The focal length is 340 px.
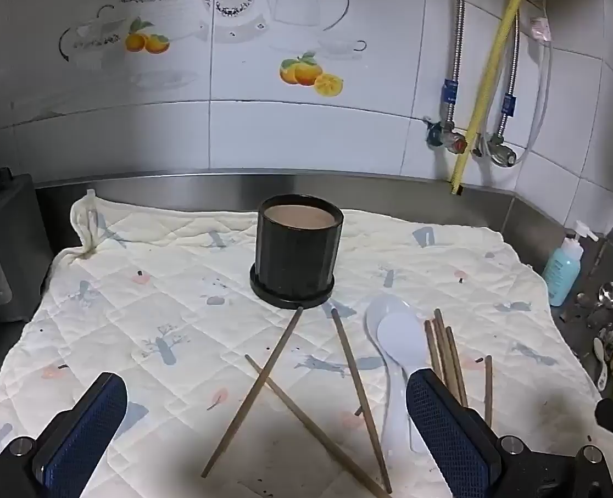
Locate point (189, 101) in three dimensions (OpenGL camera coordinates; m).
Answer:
(-0.164, 0.218, -0.439)

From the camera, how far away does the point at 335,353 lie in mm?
358

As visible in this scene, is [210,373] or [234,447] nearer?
[234,447]

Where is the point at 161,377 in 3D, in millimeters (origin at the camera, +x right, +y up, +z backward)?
(-140, -126, -293)

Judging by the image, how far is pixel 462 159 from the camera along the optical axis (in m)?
0.582

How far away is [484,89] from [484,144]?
10.8 cm

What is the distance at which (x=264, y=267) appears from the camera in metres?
0.407

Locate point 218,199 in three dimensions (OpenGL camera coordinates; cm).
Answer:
(-13.2, 7.6, -49.9)

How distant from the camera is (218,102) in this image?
0.450 m

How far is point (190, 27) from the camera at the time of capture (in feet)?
1.247

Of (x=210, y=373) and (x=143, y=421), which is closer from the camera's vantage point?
(x=143, y=421)

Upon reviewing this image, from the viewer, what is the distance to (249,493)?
0.212 metres

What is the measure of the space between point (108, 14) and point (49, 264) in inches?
14.89

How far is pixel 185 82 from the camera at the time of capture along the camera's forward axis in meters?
0.421

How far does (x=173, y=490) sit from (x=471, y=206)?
2.220 ft

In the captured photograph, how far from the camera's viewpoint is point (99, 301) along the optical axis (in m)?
0.364

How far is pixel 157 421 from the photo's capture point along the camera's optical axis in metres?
0.250

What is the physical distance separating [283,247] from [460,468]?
0.322 m

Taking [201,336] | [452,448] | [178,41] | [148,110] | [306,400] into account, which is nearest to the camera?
[452,448]

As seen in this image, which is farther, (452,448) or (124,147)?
(124,147)

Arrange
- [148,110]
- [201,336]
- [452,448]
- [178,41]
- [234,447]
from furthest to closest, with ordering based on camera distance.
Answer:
[148,110]
[178,41]
[201,336]
[234,447]
[452,448]

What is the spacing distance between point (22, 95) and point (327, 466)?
624 millimetres

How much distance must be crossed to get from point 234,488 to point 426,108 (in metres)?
0.598
